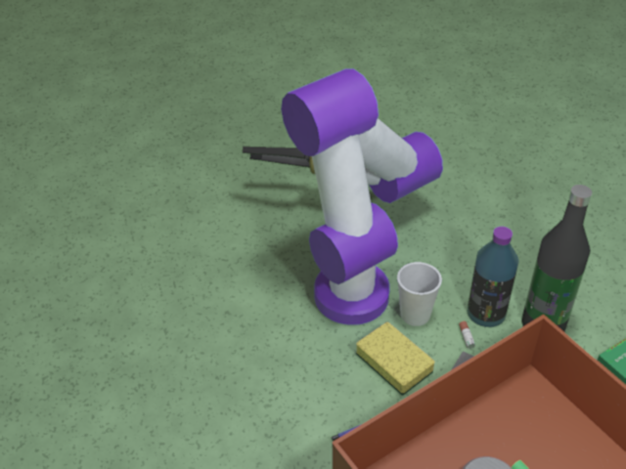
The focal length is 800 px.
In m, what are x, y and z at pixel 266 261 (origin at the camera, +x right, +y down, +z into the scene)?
(-0.087, 0.050, 1.503)

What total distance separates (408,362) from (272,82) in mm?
903

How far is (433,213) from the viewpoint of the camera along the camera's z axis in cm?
159.3

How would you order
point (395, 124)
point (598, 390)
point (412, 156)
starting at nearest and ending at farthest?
1. point (598, 390)
2. point (412, 156)
3. point (395, 124)

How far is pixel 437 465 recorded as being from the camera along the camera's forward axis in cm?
118.7

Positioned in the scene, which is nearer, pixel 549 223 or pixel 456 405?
pixel 456 405

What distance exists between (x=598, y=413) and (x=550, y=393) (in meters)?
0.083

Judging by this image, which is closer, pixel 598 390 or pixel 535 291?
pixel 598 390

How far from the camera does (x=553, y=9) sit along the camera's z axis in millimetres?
2182

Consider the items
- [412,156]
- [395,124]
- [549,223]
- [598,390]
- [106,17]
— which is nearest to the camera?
[598,390]

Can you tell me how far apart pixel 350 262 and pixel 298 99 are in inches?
11.00

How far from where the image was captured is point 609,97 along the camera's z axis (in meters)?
1.876

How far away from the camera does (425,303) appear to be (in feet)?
4.377

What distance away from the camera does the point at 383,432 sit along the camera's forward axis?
1.148m

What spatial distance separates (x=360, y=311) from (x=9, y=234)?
71.5 cm

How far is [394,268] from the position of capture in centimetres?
148.5

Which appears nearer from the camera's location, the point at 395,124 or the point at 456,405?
the point at 456,405

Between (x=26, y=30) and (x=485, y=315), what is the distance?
4.853 feet

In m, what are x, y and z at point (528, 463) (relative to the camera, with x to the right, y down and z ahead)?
(0.320, 0.340, 1.188)

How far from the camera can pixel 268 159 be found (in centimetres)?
158.1

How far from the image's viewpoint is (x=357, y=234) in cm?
128.7

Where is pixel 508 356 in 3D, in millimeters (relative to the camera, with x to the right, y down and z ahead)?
(303, 189, 1245)

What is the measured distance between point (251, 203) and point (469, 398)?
611 mm
